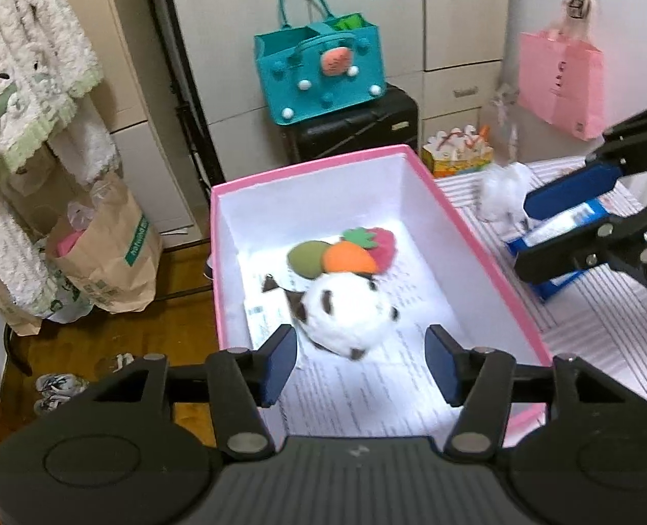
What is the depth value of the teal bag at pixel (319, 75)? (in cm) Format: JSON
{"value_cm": 80.0}
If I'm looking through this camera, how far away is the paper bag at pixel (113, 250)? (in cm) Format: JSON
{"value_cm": 91.5}
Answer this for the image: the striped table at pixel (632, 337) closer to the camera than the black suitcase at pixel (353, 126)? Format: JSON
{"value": true}
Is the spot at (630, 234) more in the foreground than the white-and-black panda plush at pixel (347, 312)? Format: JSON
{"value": true}
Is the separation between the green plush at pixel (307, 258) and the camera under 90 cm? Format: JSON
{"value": true}
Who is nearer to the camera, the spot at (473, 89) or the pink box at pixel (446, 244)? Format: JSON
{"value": "pink box at pixel (446, 244)"}
